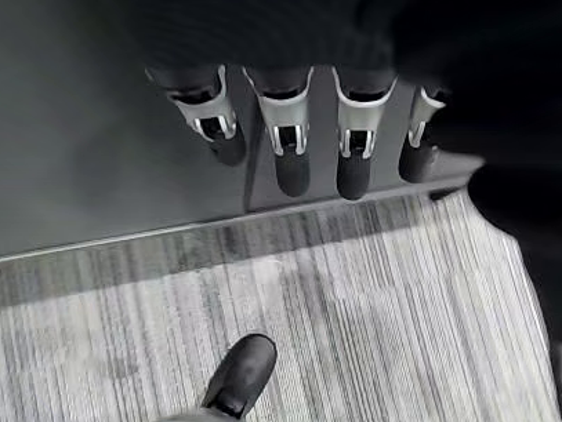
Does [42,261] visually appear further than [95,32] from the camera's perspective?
Yes

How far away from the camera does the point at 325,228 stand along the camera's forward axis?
2.135 ft

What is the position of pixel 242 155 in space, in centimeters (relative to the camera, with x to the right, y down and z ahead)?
(-1.5, -2.1, 17.4)

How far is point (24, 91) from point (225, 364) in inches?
19.46

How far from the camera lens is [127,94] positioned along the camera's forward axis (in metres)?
0.16

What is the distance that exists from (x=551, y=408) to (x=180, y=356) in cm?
55.9

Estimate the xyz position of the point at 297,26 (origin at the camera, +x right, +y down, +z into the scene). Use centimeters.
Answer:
(0.3, -3.3, 8.2)

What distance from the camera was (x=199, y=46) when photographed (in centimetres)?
9.3

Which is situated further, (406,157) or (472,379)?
(472,379)

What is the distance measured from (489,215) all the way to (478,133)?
0.02 meters

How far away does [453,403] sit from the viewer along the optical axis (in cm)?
59.9

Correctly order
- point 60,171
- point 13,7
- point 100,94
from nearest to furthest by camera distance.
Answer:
point 13,7 → point 100,94 → point 60,171

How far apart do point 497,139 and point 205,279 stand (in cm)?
58.2

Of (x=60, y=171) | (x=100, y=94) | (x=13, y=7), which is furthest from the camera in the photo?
(x=60, y=171)

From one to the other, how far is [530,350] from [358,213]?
34.7 cm

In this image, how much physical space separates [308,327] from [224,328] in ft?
0.39

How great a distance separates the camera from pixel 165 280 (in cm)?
61.4

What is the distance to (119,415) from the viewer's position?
22.35 inches

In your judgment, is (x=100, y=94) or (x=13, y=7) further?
(x=100, y=94)

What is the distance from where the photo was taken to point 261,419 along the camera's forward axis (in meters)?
0.58

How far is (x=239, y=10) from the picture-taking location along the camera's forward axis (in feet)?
0.27

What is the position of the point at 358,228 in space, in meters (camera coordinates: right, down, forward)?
(0.118, 0.027, 0.654)

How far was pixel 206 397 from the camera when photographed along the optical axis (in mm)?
571
